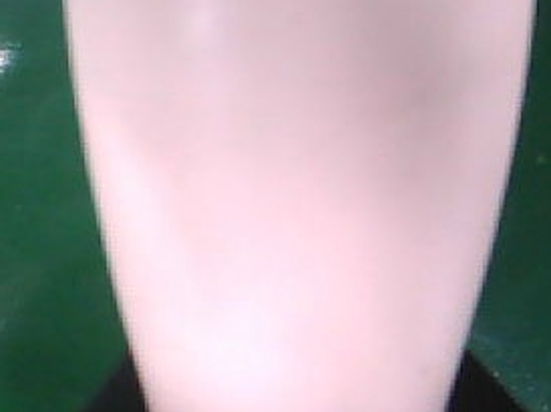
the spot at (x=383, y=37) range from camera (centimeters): 8
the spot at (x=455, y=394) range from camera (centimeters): 9
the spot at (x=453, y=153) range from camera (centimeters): 9
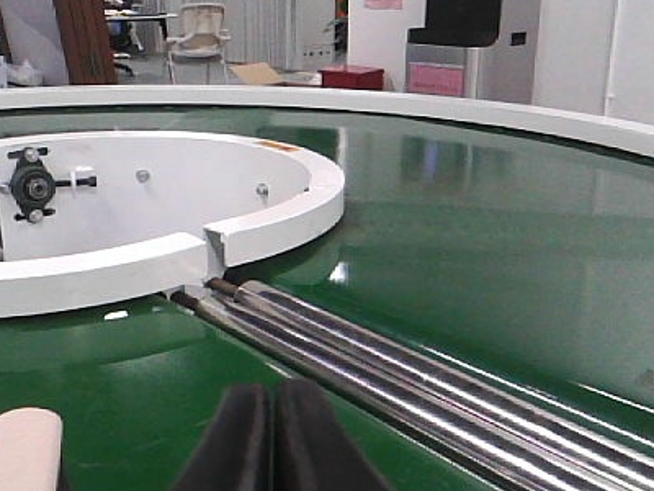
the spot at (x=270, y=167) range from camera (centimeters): 106
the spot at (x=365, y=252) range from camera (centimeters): 79
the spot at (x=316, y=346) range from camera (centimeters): 59
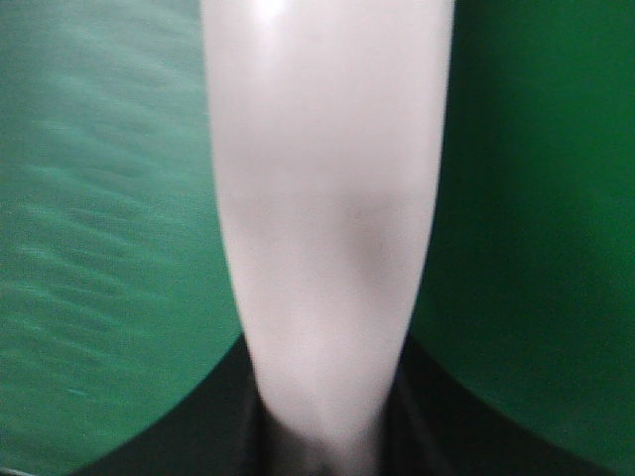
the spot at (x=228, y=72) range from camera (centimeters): 7
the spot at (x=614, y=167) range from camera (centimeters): 17
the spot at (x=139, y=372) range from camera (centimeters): 24
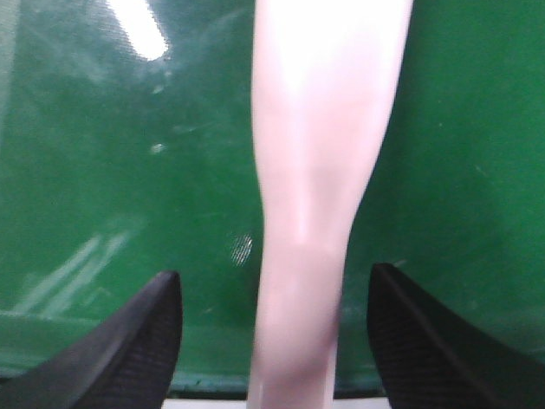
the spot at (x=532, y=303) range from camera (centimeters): 20
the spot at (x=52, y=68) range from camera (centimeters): 16
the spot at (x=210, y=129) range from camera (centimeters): 17
